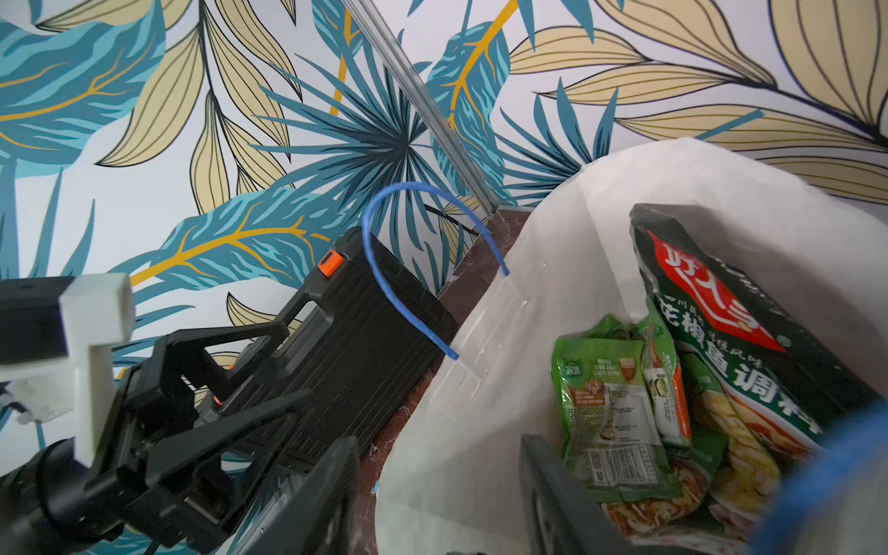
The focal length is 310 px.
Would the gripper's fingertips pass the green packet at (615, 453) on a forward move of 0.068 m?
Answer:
No
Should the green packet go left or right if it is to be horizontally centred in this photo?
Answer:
Left
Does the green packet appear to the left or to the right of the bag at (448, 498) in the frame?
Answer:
Right
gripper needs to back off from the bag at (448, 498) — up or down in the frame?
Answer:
Up
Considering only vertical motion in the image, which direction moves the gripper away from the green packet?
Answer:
Up
